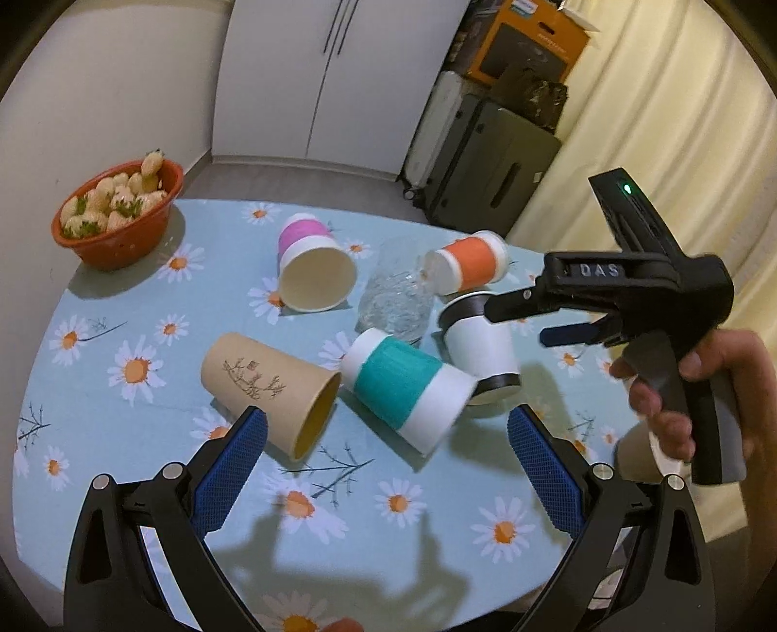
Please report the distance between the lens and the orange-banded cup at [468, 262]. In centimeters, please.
It's roughly 33.4 cm from the lens.
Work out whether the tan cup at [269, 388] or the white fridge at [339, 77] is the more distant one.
The white fridge is further away.
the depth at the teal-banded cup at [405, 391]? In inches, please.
The camera is 7.9 in from the teal-banded cup at [405, 391].
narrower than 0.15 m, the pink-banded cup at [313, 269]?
Yep
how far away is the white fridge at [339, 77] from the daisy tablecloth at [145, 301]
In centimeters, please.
roughly 132.0 cm
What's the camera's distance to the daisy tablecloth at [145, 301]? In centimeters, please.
Roughly 22.9 cm from the viewpoint.
